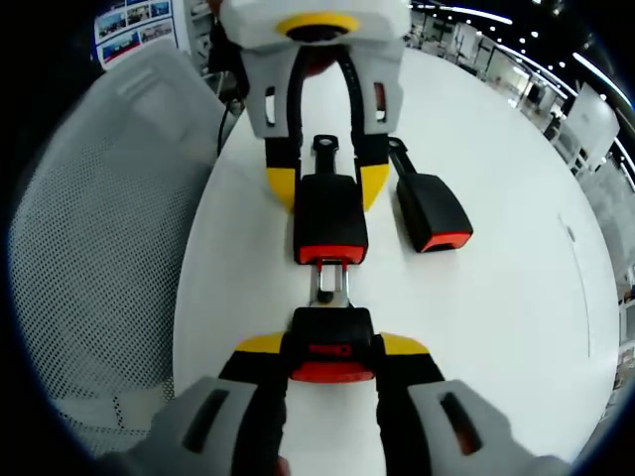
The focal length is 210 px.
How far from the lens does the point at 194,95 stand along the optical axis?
7.40 inches

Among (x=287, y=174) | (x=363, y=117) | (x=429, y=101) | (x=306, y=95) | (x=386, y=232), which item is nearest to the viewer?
(x=363, y=117)

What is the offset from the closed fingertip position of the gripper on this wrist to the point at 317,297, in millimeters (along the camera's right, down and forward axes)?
(-8, -25, 12)

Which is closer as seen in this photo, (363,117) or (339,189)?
(363,117)

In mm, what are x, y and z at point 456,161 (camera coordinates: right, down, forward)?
(179, -111, 228)

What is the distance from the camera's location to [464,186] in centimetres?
20.4

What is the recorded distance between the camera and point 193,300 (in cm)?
13.6

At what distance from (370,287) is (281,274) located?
0.066 m

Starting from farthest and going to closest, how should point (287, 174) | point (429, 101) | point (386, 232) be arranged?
point (429, 101) → point (386, 232) → point (287, 174)

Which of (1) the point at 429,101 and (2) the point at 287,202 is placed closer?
(2) the point at 287,202

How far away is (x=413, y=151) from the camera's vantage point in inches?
8.96

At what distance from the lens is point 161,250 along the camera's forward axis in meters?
0.164

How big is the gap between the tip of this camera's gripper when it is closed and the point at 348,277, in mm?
47

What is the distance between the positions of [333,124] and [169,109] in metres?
0.217

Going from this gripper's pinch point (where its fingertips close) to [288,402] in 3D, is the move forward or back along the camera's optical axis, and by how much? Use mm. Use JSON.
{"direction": "back", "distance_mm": 18}

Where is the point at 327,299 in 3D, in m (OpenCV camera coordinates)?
(0.002, 0.038, 0.136)

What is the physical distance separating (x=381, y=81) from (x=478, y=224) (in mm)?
173

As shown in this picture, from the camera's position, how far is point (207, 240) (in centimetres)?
16.1

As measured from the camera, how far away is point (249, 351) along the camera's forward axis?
82 millimetres

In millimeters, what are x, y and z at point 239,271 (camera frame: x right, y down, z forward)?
(-64, 21, 150)

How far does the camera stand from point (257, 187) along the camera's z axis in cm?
18.9

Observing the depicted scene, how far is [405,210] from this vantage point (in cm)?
17.0

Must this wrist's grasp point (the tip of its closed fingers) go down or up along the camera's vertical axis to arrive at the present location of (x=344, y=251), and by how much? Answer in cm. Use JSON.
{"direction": "up", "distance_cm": 5.6}

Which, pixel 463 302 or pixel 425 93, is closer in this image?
pixel 463 302

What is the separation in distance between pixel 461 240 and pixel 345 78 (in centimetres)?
14.7

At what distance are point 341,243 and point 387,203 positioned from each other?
79 millimetres

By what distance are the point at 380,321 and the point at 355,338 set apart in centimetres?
3.5
